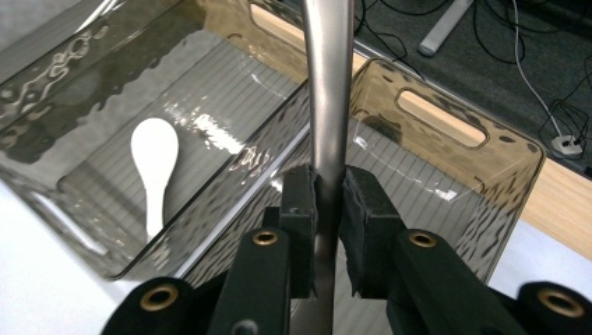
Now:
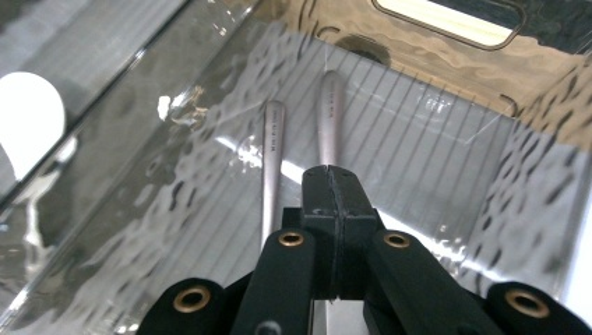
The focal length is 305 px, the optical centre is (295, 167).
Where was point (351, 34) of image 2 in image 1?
[377, 118]
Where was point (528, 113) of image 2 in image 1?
[489, 194]
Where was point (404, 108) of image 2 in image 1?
[410, 172]
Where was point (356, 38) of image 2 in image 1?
[381, 122]
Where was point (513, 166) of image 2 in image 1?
[473, 229]
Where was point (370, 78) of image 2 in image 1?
[389, 150]
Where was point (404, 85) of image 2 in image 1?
[411, 159]
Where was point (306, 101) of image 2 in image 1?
hidden
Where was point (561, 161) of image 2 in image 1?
[495, 231]
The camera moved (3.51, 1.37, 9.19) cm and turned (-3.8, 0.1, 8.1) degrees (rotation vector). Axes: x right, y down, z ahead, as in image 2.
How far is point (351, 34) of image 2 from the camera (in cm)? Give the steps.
In image 1: (377, 118)
Lens distortion: small
Corrected for the turn = (377, 118) rotated by (3.8, -0.1, -8.1) degrees = (368, 86)
Disparity in y = 86 − 34 = 52 px
Pixels from centre = 86 − 167 = -81 px
Depth = (focal length × move down − pixels from centre × move ahead) / disparity = (305 × 1.37 − (-81) × 9.19) / 52 = (417.85 − (-744.39)) / 52 = 1162.24 / 52 = 22.4 cm
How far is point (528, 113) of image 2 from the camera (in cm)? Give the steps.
In image 1: (489, 194)
Lens distortion: small
Corrected for the turn = (489, 194) rotated by (3.8, -0.1, -8.1) degrees = (489, 146)
Disparity in x = 489 − 528 = -39 px
Pixels from centre = 489 − 295 = 194 px
Depth = (focal length × move right − pixels from centre × move ahead) / disparity = (305 × 3.51 − 194 × 9.19) / (-39) = (1070.55 − 1782.86) / (-39) = -712.31 / (-39) = 18.3 cm
